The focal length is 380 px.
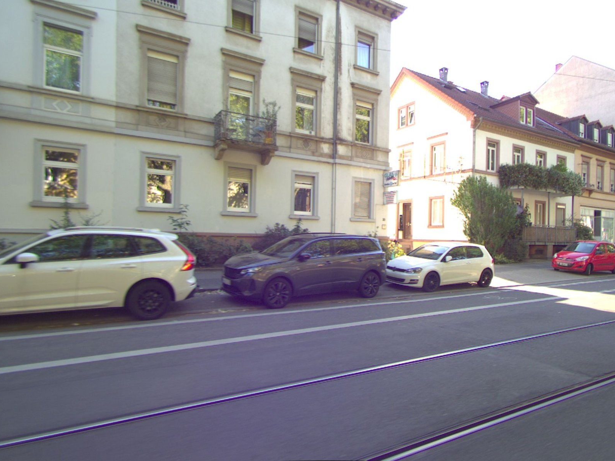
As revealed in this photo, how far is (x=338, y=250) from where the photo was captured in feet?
35.1

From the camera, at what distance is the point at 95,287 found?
6966 mm

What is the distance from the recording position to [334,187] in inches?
677

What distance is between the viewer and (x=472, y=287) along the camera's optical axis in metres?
11.8

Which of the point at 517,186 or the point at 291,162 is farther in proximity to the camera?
the point at 517,186

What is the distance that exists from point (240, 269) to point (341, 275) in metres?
2.70

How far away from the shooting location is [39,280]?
259 inches

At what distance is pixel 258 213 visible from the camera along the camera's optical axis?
15630mm

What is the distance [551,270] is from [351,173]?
10.0 meters

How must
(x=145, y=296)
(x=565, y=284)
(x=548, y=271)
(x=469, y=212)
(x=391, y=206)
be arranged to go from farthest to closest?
1. (x=391, y=206)
2. (x=469, y=212)
3. (x=548, y=271)
4. (x=565, y=284)
5. (x=145, y=296)

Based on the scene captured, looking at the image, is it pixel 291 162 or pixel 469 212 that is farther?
pixel 469 212

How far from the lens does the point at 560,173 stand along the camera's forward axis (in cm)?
2380

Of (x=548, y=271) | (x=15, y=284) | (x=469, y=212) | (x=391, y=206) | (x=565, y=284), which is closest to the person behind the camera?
(x=15, y=284)

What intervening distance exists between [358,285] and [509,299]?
3.74 m

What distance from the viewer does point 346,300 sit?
918cm

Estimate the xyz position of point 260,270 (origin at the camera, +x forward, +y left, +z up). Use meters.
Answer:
(8.55, 1.03, -0.87)

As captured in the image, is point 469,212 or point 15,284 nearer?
point 15,284

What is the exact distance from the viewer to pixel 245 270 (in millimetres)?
8638

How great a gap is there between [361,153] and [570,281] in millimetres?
9943

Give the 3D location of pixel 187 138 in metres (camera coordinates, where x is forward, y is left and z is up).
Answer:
(14.21, 4.37, 3.25)

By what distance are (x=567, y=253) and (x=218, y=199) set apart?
1592 centimetres

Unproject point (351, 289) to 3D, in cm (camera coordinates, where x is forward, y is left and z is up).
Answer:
(1083, -127, -162)

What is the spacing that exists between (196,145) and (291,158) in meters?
3.96
